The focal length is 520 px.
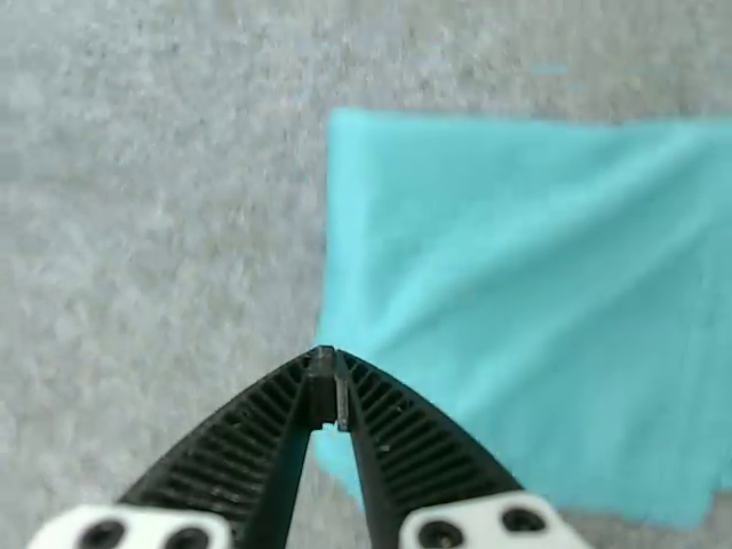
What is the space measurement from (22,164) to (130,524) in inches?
6.76

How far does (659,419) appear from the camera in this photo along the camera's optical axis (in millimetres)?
215

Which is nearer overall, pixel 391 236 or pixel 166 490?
pixel 166 490

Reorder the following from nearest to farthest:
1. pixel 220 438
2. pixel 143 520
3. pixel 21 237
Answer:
pixel 143 520 < pixel 220 438 < pixel 21 237

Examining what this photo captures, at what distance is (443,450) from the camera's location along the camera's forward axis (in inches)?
3.57

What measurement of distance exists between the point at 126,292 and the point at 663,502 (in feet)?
0.781

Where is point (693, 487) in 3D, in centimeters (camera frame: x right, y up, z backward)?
(14.5, -9.3, -22.0)

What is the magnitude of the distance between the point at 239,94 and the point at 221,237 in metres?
0.054

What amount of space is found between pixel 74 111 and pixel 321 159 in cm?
9.3

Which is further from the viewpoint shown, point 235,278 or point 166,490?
point 235,278

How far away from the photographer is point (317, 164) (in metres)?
0.201

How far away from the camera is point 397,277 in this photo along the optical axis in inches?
8.08

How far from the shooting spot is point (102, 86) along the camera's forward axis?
0.637 feet

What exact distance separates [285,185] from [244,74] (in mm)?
44

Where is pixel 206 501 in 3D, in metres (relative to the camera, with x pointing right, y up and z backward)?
(-0.022, -0.035, -0.079)

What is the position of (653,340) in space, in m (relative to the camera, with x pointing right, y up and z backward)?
(0.122, -0.029, -0.212)

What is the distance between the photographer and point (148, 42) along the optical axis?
0.634 feet

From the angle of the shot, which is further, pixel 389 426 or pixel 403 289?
pixel 403 289

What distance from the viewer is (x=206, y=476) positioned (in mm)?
85

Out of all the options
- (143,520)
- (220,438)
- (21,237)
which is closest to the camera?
(143,520)

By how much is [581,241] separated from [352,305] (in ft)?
0.306

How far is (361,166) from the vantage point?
202 millimetres

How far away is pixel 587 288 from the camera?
0.208 metres
